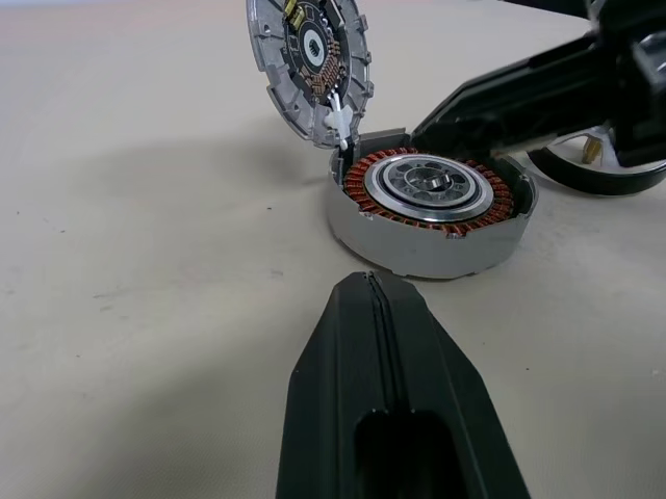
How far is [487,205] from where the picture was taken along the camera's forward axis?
0.18 m

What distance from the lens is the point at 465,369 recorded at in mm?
66

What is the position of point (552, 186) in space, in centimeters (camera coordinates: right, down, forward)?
(12.3, -3.7, 23.0)

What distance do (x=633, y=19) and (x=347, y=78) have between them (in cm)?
12.0

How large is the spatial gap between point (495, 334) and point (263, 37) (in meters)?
0.14

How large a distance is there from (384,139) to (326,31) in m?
0.06

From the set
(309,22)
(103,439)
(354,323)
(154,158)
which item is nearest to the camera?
(354,323)

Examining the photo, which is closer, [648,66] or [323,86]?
[648,66]

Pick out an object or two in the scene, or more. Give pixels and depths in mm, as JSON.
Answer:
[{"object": "round motor housing", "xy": [431, 212], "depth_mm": 171}, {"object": "lid", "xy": [309, 61], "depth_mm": 186}]

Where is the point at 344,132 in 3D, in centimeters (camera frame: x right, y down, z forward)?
(0.6, -5.8, 20.0)

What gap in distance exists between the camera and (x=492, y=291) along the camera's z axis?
0.17 metres

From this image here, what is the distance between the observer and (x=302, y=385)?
2.58 inches

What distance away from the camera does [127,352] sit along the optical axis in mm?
136

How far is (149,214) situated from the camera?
19.4cm

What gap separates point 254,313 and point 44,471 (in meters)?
0.07

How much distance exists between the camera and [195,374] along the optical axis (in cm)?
13.1

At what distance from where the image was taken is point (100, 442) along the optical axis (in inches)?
4.48
